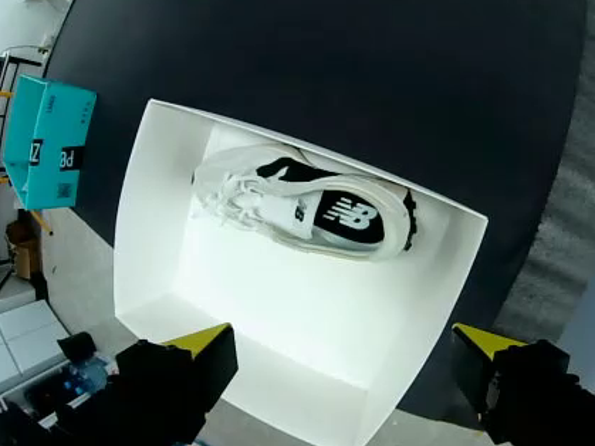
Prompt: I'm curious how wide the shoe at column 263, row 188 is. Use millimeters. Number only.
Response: 87

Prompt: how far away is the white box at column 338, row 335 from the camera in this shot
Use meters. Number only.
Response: 0.400

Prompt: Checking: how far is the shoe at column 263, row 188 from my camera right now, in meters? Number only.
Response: 0.316

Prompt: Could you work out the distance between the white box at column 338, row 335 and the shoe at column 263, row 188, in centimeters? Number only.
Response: 23.1

